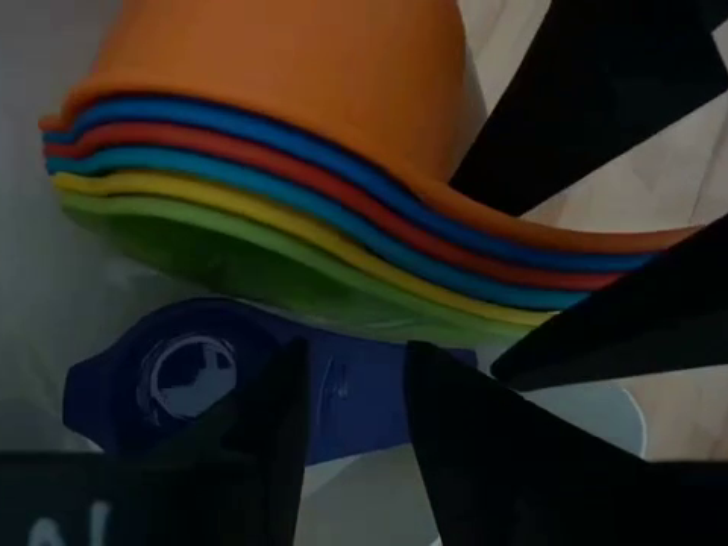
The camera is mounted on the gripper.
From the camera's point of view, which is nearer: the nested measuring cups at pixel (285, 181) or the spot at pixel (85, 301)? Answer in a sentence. In the depth comparison of the nested measuring cups at pixel (285, 181) and the spot at pixel (85, 301), the closer one is the nested measuring cups at pixel (285, 181).
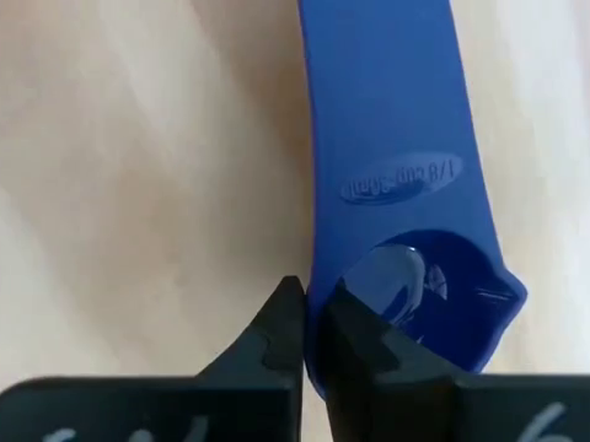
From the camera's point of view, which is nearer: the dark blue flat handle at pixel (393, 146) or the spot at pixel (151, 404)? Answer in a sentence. In the depth comparison of the dark blue flat handle at pixel (393, 146) and the spot at pixel (151, 404), the closer one is the spot at pixel (151, 404).
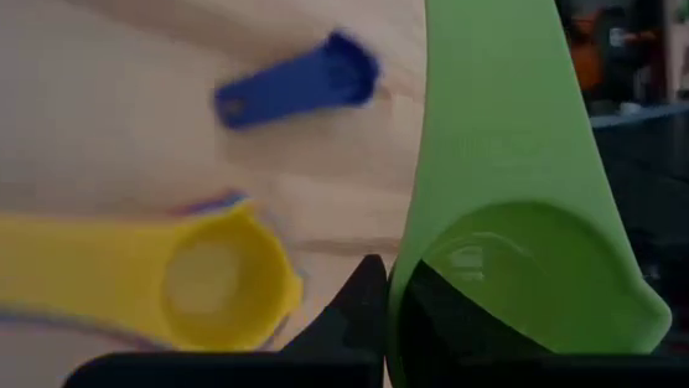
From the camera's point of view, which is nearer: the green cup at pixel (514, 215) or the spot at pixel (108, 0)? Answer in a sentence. In the depth comparison of the green cup at pixel (514, 215) and the spot at pixel (108, 0), the closer one is the green cup at pixel (514, 215).
